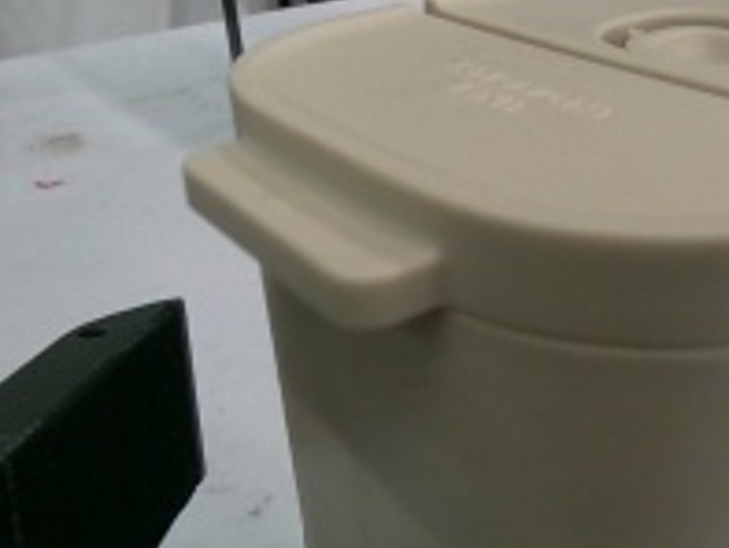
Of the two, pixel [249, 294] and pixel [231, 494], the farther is pixel [249, 294].
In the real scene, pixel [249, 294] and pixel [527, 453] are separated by 0.238 meters, point to point.
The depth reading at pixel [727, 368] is 0.043 meters.
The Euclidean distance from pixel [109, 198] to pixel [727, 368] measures 0.345 meters.
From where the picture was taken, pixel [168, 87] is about 0.491 meters away.
